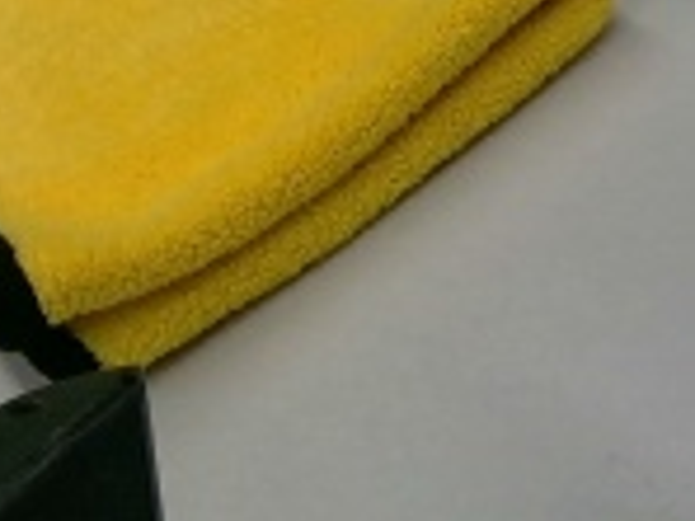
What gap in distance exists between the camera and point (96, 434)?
85 mm

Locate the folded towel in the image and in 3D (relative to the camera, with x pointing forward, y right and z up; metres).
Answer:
(232,72), at (0.241, -0.024, 0.042)

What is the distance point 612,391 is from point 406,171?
6.9cm

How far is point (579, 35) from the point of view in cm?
22.0

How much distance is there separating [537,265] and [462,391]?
30 mm

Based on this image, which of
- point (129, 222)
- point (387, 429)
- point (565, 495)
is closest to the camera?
point (565, 495)

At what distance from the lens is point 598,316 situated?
17.5cm

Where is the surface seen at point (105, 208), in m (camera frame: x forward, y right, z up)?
(0.217, -0.046, 0.010)

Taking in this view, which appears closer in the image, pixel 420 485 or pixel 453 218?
pixel 420 485

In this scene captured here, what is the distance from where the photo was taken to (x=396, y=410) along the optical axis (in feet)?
0.585

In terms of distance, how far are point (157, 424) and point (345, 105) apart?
0.071 metres

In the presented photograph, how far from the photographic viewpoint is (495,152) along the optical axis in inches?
8.50

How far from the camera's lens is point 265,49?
24.3 centimetres

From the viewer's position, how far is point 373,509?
16.6 cm

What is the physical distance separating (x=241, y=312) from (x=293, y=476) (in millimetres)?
44

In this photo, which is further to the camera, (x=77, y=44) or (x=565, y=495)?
(x=77, y=44)

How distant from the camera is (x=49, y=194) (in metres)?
0.230

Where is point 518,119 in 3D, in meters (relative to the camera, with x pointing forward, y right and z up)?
(0.220, 0.038, 0.030)
